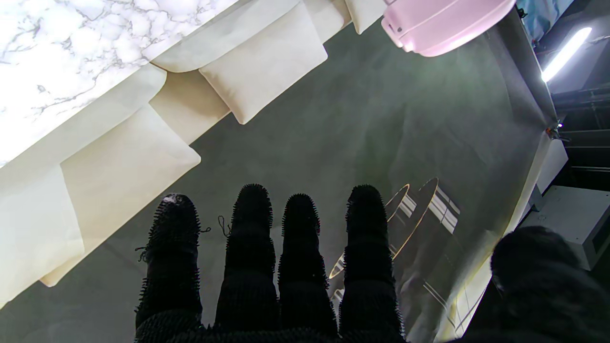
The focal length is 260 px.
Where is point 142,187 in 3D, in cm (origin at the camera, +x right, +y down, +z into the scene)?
(-29.9, 2.4, 49.6)

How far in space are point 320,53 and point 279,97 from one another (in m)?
0.168

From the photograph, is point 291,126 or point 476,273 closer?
point 291,126

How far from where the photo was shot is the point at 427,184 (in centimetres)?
83.6

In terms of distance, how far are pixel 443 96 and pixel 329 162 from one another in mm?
516

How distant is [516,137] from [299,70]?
0.931 metres

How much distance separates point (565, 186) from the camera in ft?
7.274

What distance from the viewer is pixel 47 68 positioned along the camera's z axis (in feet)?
0.798

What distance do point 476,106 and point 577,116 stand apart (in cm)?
234.8

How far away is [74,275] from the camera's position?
1.437 ft

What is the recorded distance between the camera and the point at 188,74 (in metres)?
0.548

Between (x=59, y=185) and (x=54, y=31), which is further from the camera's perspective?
(x=59, y=185)

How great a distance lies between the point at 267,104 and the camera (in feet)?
2.071

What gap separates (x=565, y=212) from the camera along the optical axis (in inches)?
75.77

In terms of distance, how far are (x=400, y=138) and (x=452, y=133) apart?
0.744 feet

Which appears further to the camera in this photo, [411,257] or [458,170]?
[458,170]

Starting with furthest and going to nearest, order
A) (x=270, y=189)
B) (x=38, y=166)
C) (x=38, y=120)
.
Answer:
(x=270, y=189) → (x=38, y=166) → (x=38, y=120)

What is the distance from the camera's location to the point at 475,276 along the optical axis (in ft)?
2.741

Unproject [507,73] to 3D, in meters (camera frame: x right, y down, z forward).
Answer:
(0.818, -0.399, 1.008)

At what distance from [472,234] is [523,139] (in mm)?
484

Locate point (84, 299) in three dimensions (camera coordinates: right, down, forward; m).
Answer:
(-0.368, 0.214, 0.441)

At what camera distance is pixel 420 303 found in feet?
2.470

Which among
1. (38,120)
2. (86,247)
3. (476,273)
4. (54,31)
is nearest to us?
(54,31)
